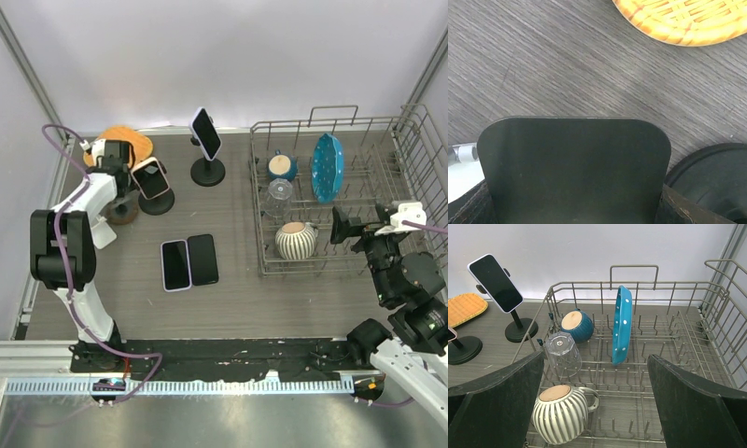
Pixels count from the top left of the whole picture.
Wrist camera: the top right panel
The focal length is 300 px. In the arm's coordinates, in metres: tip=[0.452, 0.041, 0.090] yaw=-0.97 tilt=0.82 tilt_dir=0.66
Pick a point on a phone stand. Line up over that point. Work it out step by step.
Phone stand: at (574, 184)
Spot straight below the gripper: (575, 183)
Offset right in the image ≈ 0.002 m
Offset up in the image ≈ 0.007 m
Image right, in the arm's axes = (cos(yaw), sin(yaw)) = (cos(-0.97), sin(-0.97)) = (0.565, -0.825)
Image up, in the arm's axes = (-sin(yaw), cos(yaw)) = (0.825, 0.565)
Move = offset right * image right + offset up * image up = 0.002 * (0.565, -0.825) + 0.007 * (0.825, 0.565) = (0.007, 0.002) m
Target = tip + move = (0.452, 0.041) + (0.007, 0.002) = (0.459, 0.043) m
Length of the move = sqrt(0.007^2 + 0.002^2) = 0.007 m
Lined up to begin with (within 0.02 m)? 0.007 < 0.02, so yes
